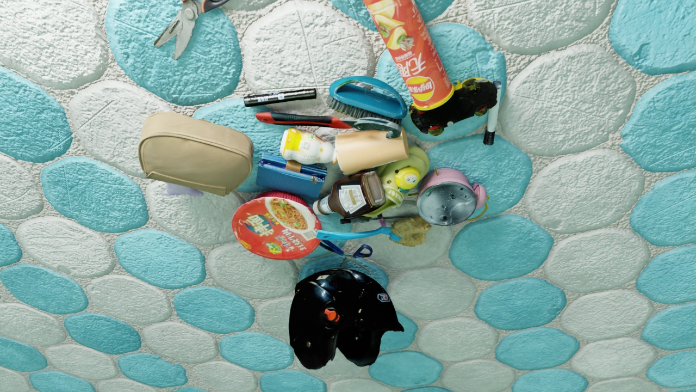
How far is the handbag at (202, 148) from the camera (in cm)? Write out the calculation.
Edge pixels: (140, 140), (252, 167)
True size across the view ~ 21.6 cm
Size in the image = sqrt((252 - 140)**2 + (167 - 140)**2) = 115 px
Focal length ~ 500 px
Depth = focal length * true size / size in the image = 500 * 21.6 / 115 = 93.9 cm
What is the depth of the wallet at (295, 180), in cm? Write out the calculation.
Edge pixels: (257, 165), (323, 185)
True size across the view ~ 13.6 cm
Size in the image = sqrt((323 - 257)**2 + (185 - 165)**2) = 69 px
Depth = focal length * true size / size in the image = 500 * 13.6 / 69 = 98.6 cm
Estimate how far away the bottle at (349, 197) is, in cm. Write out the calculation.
Edge pixels: (313, 208), (382, 185)
True size across the view ~ 14.5 cm
Size in the image = sqrt((382 - 313)**2 + (208 - 185)**2) = 73 px
Depth = focal length * true size / size in the image = 500 * 14.5 / 73 = 99.3 cm
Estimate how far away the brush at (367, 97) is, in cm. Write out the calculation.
Edge pixels: (327, 97), (407, 110)
True size across the view ~ 14.0 cm
Size in the image = sqrt((407 - 327)**2 + (110 - 97)**2) = 81 px
Depth = focal length * true size / size in the image = 500 * 14.0 / 81 = 86.4 cm
